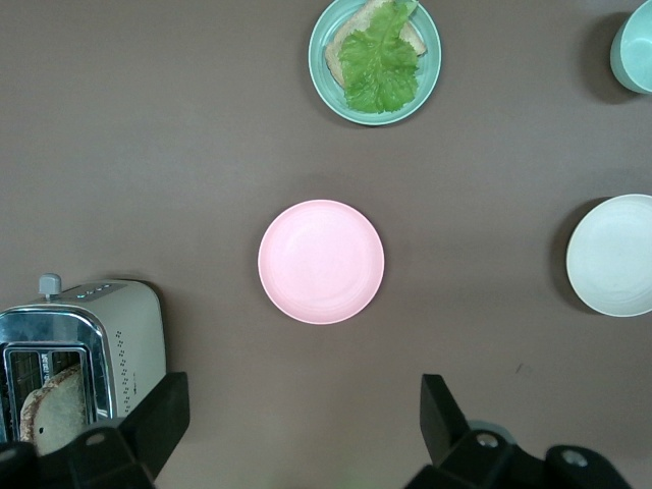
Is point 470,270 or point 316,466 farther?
point 316,466

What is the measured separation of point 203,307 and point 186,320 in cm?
3.7

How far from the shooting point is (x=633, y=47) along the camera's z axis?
1.912ft

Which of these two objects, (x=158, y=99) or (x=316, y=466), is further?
(x=316, y=466)

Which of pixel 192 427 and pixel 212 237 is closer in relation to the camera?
pixel 212 237

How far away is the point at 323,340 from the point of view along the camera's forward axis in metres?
0.665

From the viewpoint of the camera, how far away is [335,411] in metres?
0.681

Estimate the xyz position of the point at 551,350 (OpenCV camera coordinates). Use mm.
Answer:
(377, 173, 664)

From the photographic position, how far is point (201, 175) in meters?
0.627

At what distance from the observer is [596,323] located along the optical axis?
657 mm

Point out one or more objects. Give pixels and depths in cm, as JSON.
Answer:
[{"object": "cream plate", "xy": [611, 254], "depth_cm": 62.3}, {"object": "pink plate", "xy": [321, 262], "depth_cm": 64.1}]

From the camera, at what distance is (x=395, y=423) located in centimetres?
68.3

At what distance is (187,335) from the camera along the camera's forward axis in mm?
664

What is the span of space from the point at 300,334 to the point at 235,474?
0.934 feet

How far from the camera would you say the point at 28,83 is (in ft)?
1.994

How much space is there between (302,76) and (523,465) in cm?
60.5

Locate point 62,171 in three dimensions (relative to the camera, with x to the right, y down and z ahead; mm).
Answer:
(-427, -124, 626)

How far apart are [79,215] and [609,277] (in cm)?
86.0
